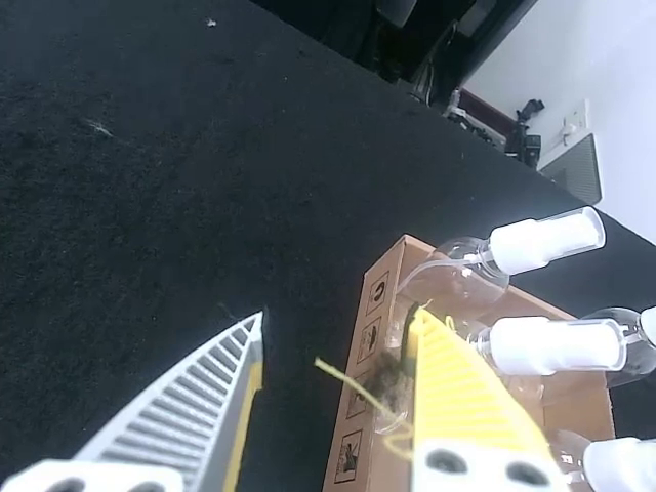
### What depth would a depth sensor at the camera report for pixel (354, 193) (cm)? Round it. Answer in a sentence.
Its depth is about 33 cm.

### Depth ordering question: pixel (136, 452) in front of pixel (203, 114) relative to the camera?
Yes

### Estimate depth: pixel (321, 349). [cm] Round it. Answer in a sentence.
That's 27 cm.

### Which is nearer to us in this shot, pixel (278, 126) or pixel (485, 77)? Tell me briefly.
Closer: pixel (278, 126)

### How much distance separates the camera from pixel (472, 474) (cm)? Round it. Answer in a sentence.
That's 7 cm.

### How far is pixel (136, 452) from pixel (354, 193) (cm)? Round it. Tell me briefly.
approx 27 cm

